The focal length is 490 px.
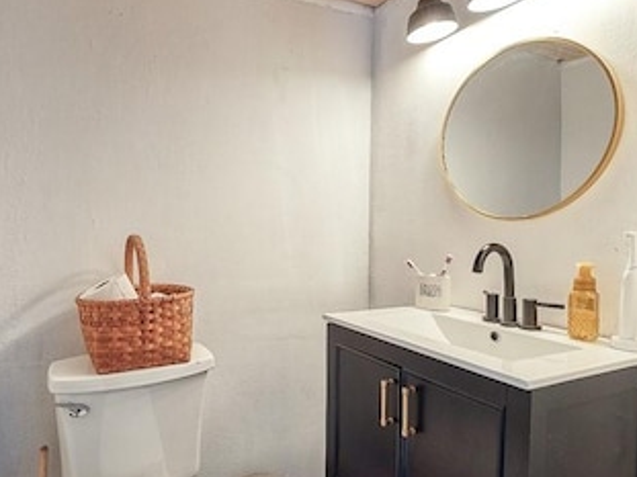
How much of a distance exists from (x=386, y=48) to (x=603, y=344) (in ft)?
4.16

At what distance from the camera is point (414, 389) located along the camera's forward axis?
4.03 ft

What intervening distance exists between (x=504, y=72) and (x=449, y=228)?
505 mm

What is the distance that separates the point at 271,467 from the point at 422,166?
1.22 meters

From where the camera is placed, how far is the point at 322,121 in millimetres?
1886

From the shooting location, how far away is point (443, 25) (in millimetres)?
1635

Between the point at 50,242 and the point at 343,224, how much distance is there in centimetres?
108

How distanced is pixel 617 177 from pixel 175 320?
1173 millimetres

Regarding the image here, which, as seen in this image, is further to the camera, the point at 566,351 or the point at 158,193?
the point at 158,193

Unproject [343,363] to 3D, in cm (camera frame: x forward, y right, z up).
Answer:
(146, 5, -36)

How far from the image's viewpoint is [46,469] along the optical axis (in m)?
1.27

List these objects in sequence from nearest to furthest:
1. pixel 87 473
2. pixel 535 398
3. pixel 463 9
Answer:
pixel 535 398 → pixel 87 473 → pixel 463 9

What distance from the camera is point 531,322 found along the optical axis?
1428 millimetres

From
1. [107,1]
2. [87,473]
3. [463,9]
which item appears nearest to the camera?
[87,473]

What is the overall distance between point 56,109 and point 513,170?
1.37 metres

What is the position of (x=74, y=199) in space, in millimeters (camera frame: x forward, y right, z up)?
(1373, -746, 118)

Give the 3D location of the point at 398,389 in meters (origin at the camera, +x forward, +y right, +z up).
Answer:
(1.27, 0.18, -0.38)

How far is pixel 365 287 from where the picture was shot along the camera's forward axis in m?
2.04

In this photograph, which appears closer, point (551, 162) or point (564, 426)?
point (564, 426)

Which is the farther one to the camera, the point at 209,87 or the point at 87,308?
the point at 209,87

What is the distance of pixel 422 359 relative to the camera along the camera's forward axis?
1.21m

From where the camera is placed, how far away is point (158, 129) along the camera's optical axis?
151 centimetres

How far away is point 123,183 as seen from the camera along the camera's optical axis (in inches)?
57.2
